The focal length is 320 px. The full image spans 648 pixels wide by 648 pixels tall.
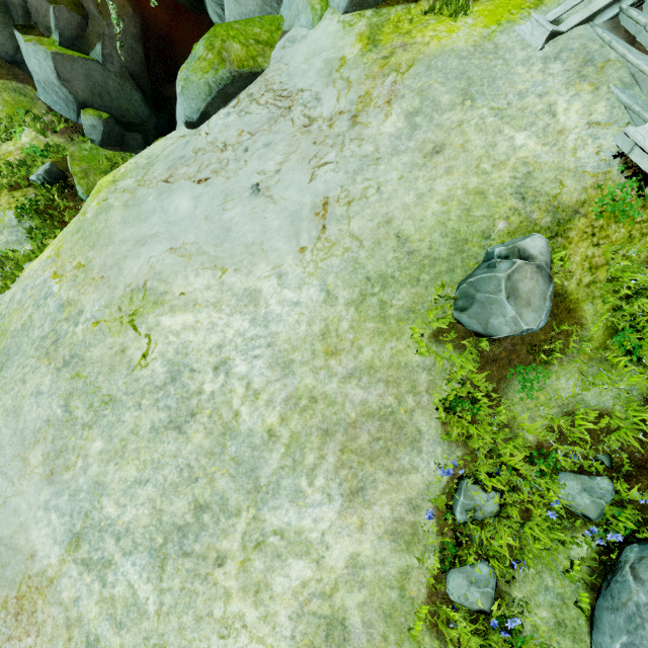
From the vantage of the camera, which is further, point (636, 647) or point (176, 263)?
point (176, 263)

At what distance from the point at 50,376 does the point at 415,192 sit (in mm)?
6996

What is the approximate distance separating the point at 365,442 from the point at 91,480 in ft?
14.7

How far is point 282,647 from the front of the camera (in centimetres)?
418

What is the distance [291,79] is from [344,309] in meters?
4.69

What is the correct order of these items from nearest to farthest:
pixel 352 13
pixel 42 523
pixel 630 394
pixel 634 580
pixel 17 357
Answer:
pixel 634 580, pixel 630 394, pixel 42 523, pixel 352 13, pixel 17 357

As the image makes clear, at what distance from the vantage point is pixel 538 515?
4367mm

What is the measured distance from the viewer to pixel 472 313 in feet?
13.6

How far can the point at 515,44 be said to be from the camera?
16.5 feet

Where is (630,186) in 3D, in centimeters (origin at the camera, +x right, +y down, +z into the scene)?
(400, -179, 423)

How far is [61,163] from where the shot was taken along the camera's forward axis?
11734mm

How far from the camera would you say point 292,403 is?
15.9ft

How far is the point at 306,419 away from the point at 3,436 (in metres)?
5.65

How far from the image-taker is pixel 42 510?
536cm

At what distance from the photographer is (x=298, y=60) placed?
6203 millimetres

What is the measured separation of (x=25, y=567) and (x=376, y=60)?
33.6ft

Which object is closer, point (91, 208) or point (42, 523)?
point (42, 523)

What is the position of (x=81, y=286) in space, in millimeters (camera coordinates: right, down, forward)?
(-4812, -753, 6430)

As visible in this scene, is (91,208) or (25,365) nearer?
(25,365)

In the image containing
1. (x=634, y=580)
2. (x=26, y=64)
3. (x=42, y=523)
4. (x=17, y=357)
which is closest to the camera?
(x=634, y=580)

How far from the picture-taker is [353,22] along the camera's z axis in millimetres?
5949

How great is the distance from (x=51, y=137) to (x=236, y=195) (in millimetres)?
11739

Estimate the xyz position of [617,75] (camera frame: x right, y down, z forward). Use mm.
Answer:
(4131, -3503, 4566)
